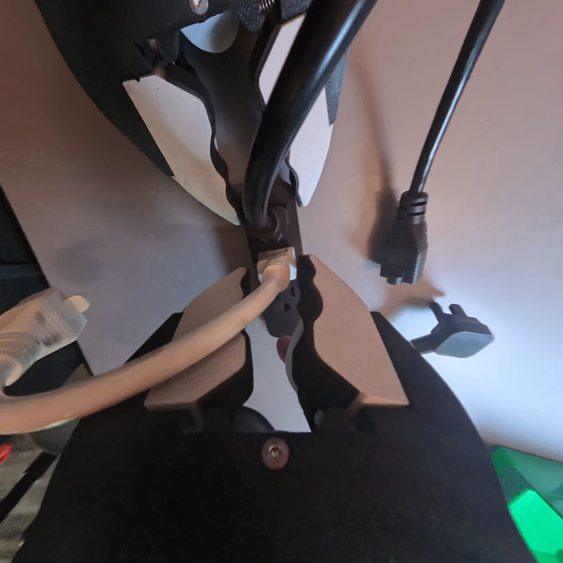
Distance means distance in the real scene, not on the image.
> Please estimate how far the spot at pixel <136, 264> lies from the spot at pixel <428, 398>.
Best guess: 8.4 inches.
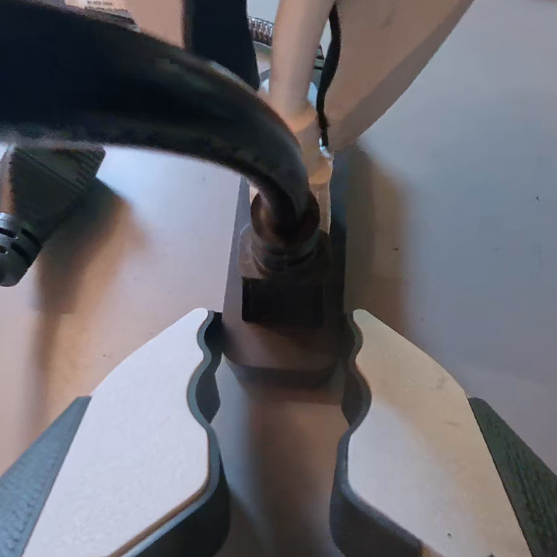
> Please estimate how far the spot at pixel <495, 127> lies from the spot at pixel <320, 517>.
Best guess: 6.9 inches.
